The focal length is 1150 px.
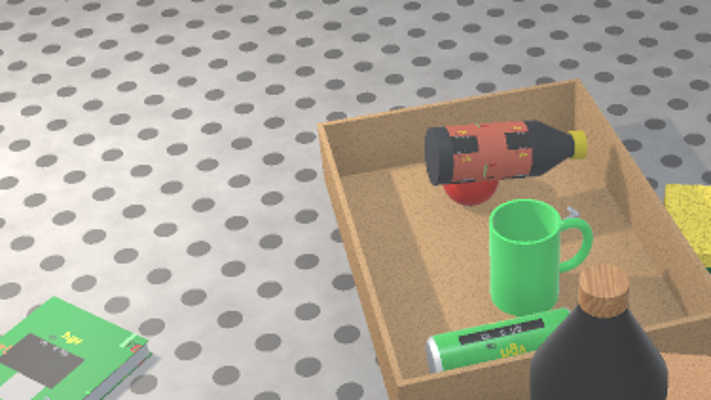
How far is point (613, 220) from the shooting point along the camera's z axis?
1.190 m

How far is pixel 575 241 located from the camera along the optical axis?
3.835 feet

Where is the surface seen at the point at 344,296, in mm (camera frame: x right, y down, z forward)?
(-10, 96, 1141)

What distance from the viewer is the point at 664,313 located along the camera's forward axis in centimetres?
107.4

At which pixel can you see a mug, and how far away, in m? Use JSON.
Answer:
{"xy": [529, 264], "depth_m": 1.048}

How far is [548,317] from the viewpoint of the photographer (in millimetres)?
1011

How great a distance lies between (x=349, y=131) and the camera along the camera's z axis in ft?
4.132

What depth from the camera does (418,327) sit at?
1.093 m

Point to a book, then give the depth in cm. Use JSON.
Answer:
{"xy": [23, 393], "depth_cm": 105.5}

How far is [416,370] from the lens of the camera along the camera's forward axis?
3.440ft

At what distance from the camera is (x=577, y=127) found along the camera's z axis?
1302 mm
